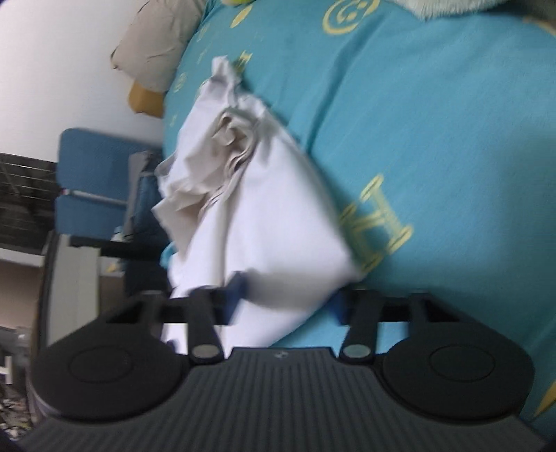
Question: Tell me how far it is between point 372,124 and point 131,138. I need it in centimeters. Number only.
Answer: 137.7

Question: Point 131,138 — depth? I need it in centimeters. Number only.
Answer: 116.4

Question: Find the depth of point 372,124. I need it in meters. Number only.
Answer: 0.155

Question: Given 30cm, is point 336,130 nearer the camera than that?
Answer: Yes.

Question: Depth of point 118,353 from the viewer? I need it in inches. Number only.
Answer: 1.9

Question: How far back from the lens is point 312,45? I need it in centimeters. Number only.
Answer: 22.2

